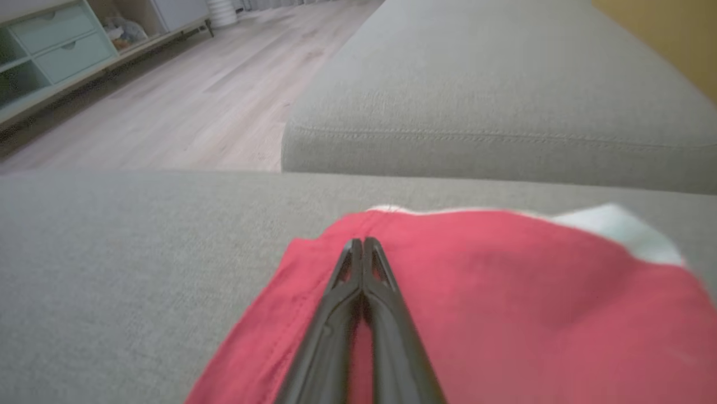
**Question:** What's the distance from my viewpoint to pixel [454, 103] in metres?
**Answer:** about 0.323m

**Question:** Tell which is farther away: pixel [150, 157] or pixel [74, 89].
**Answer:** pixel [74, 89]

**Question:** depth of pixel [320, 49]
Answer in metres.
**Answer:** about 1.678m

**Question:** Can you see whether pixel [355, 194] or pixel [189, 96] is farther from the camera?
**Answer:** pixel [189, 96]

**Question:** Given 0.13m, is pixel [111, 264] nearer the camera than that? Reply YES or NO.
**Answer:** NO

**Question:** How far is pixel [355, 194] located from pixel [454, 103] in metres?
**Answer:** about 0.207m

